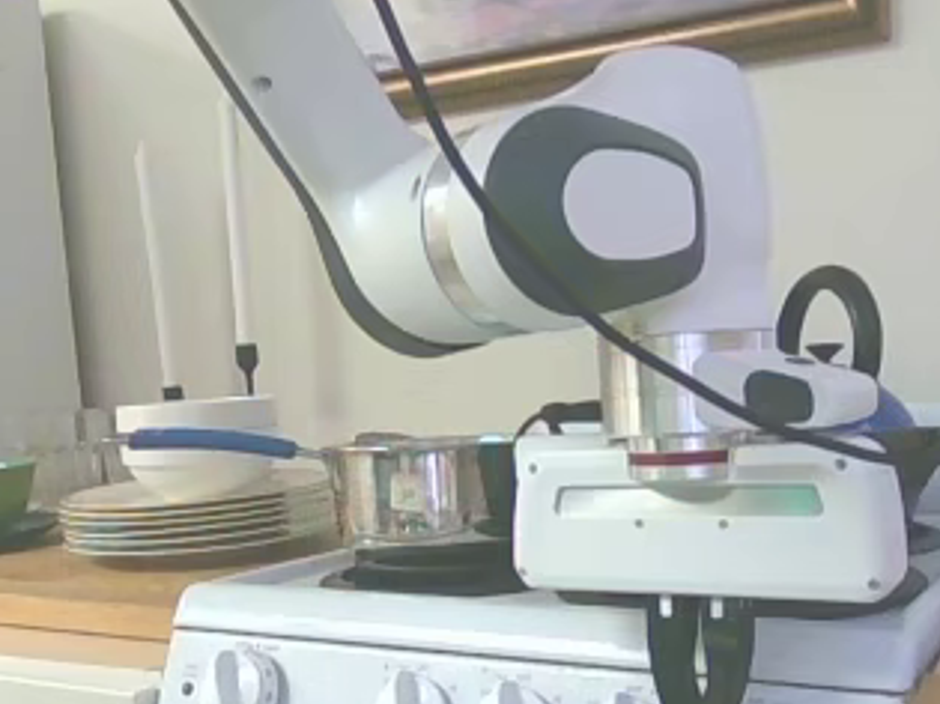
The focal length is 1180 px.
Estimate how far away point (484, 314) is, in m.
0.503
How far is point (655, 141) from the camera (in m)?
0.486
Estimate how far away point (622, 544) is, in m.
0.586
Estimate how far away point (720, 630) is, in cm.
57.0
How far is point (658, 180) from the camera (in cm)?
48.4
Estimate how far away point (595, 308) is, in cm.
48.5
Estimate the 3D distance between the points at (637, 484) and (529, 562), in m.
0.076
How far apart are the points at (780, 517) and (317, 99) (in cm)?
28.0
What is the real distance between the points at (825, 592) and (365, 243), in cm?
26.1
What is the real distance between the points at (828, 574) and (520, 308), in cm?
18.2
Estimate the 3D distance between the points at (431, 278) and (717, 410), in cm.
13.9
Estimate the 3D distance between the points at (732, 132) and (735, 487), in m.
0.160
